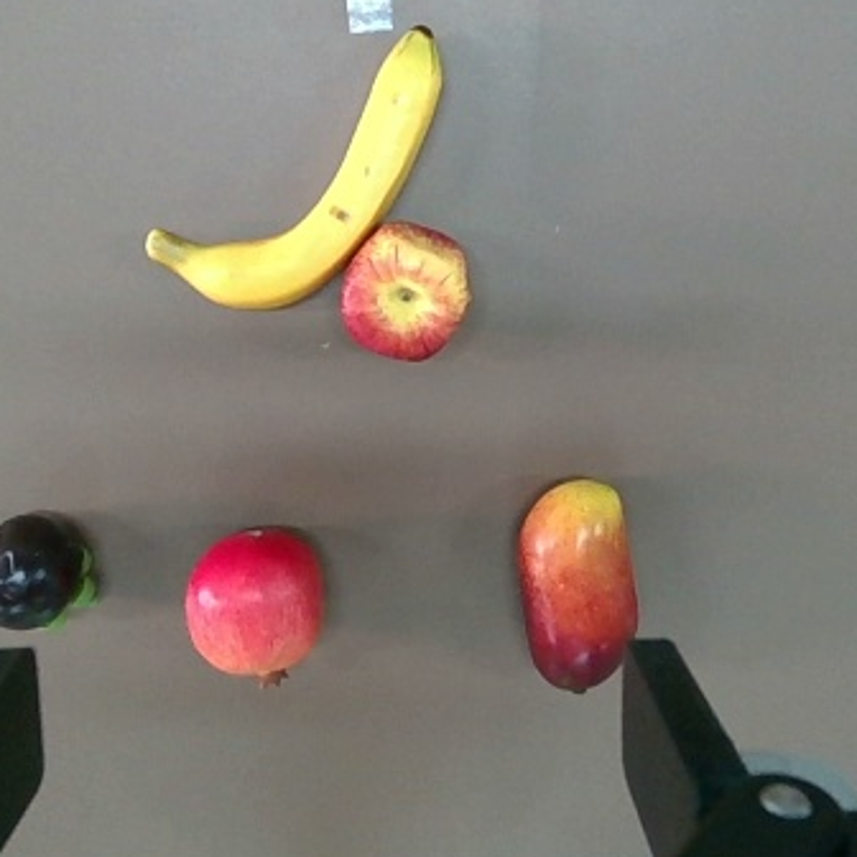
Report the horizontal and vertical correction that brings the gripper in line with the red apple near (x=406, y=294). 0.5 inches to the right, 1.2 inches up.
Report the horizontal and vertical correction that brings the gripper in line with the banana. 2.4 inches to the left, 1.6 inches up.
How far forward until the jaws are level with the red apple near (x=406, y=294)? 13.3 inches.
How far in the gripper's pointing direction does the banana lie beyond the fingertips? 14.4 inches.
